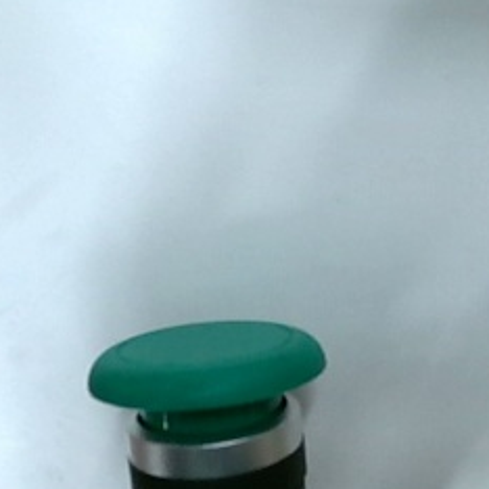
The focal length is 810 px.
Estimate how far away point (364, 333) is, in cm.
22.6
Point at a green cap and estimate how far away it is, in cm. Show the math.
Location: (210, 381)
Edges: (94, 396), (324, 365)
Apparent size = √((324 − 94)² + (396 − 365)²) = 232 px
True size ≈ 4.0 cm
Distance = focal length × true size / apparent size = 810 × 4.0 / 232 = 14.0 cm
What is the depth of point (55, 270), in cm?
22.2
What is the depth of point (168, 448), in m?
0.131
